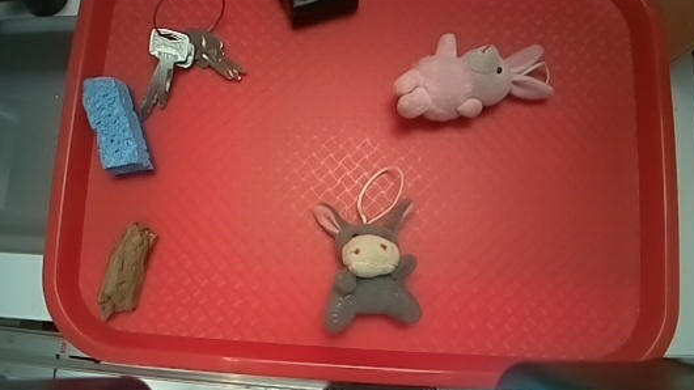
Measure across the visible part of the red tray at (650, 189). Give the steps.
Physical size ≈ 40.5 cm
Opposite edges: (59, 141), (673, 175)
Size in pixels = √((673 − 59)² + (175 − 141)²) = 615 px
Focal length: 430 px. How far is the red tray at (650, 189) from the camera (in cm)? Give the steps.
Distance = focal length × physical size ÷ size in pixels = 430 × 40.5 ÷ 615 = 28.3 cm
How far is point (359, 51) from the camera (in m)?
0.290
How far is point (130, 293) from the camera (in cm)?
27.8
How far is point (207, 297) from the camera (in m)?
0.281
